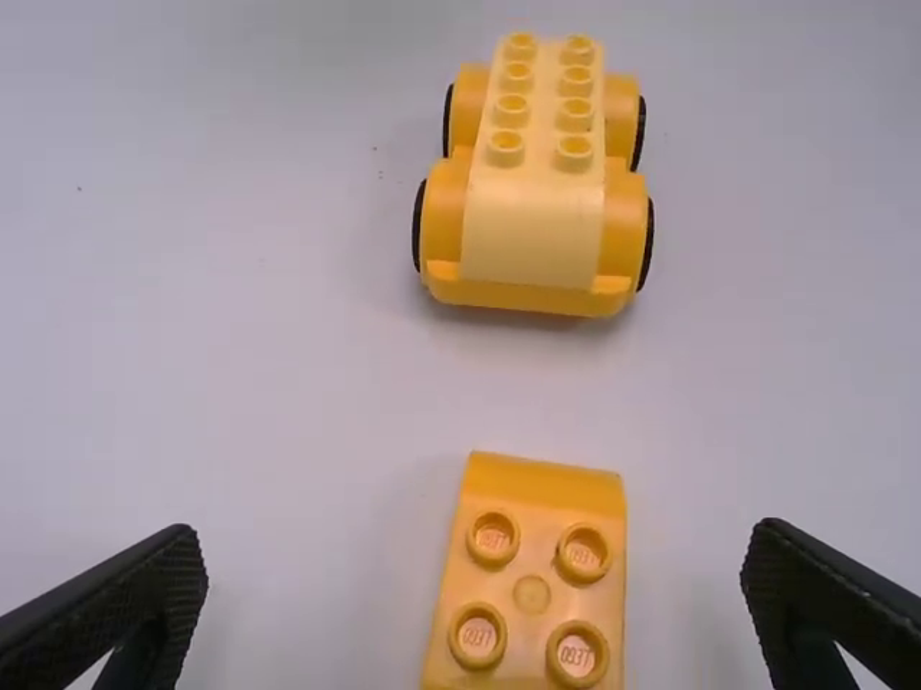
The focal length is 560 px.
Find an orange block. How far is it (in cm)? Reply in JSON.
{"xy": [533, 594], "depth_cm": 9.5}
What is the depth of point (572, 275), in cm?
13.4
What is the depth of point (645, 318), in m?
0.16
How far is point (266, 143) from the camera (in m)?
0.20
